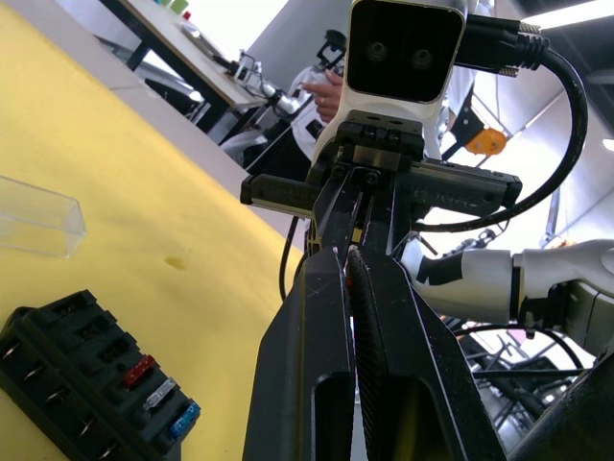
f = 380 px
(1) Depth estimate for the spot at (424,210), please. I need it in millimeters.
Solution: 172
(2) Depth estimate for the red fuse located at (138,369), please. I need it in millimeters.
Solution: 182
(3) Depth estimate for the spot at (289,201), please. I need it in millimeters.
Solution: 176
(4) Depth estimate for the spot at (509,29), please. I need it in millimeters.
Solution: 164
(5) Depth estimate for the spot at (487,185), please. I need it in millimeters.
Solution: 158
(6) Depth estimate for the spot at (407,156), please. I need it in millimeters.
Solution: 158
